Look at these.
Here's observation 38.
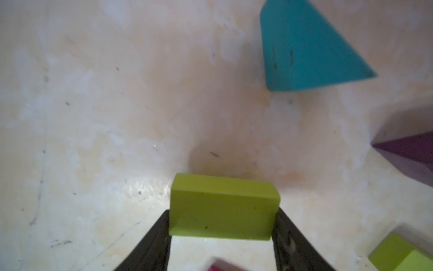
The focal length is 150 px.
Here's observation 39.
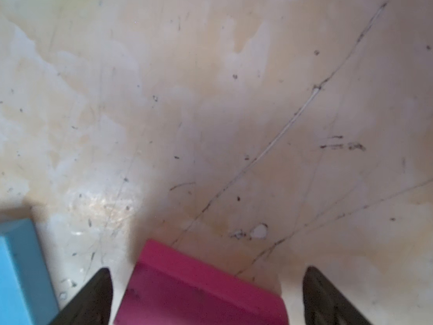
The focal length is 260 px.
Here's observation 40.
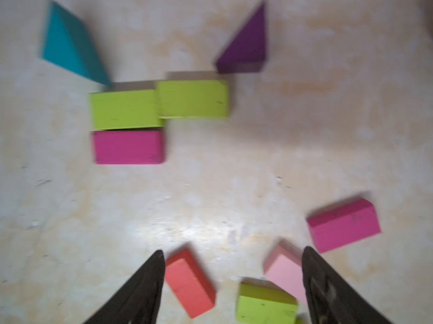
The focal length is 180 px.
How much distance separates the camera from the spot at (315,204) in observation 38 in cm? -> 12 cm.
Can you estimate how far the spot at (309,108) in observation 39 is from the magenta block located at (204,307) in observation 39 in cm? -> 8 cm.
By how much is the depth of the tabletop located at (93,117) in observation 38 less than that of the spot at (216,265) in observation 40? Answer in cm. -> 10 cm.
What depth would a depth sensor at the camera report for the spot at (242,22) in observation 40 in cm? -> 16 cm.
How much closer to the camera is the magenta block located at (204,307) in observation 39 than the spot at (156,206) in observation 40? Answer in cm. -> 9 cm.
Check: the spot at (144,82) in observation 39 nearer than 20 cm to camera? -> Yes.
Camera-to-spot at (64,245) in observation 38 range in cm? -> 11 cm.
